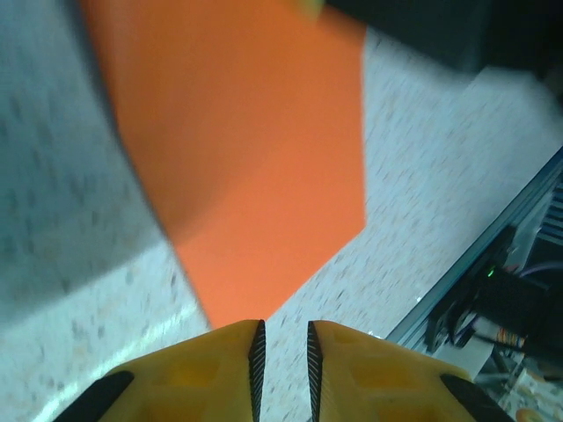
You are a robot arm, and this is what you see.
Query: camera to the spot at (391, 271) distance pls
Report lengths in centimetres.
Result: around 23.9cm
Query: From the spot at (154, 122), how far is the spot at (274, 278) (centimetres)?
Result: around 8.7cm
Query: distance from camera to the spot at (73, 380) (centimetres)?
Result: around 10.5cm
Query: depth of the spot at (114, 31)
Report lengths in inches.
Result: around 3.1in
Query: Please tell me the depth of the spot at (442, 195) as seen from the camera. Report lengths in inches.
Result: around 9.9in
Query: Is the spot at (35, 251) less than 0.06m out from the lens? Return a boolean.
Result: false
